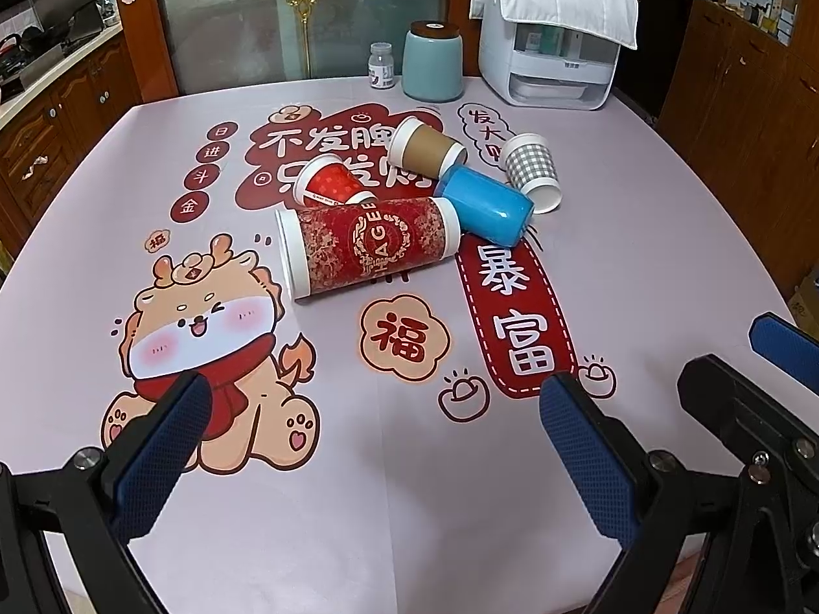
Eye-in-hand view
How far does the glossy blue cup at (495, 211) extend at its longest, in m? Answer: Best guess, 0.105 meters.
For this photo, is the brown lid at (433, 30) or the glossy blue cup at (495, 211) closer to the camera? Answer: I'd say the glossy blue cup.
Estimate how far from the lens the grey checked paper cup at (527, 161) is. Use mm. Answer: Maybe 458 millimeters.
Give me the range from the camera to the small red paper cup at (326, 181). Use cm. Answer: It's roughly 42.7 centimeters from the lens.
